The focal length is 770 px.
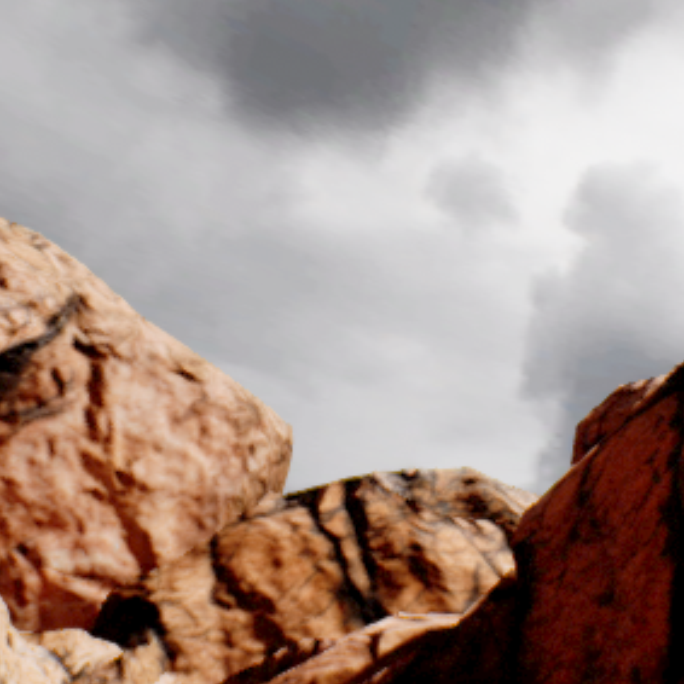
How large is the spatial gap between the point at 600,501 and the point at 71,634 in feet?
81.7

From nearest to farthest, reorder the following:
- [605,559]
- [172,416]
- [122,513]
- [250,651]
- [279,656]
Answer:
[605,559], [279,656], [250,651], [122,513], [172,416]

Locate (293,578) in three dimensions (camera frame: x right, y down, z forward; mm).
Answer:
(-2140, 10863, 38438)

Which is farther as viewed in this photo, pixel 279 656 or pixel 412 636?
pixel 279 656

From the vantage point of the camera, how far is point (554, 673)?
12.8 m

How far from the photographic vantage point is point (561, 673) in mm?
12657

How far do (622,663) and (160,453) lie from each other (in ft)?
108

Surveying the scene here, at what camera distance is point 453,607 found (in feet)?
118

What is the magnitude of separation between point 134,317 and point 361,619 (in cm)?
2011

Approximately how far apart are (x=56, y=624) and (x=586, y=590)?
30.1 m

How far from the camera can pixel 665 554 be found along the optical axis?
1159cm

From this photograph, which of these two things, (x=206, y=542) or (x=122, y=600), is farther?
(x=206, y=542)

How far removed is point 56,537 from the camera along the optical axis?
37831 millimetres

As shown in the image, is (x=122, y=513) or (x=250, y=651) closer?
(x=250, y=651)

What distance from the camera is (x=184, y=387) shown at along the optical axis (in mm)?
43598

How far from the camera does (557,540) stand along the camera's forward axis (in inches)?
578

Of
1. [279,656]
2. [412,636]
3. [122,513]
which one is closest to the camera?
[412,636]

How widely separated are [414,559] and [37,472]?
18.2 m

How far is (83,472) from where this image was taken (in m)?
39.1

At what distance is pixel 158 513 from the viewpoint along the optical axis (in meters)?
40.3

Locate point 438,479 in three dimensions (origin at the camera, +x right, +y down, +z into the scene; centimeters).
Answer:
(615, 830, 4946)

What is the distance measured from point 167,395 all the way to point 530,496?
2369cm

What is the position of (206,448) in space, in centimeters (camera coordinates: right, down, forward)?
(-714, 544, 4318)
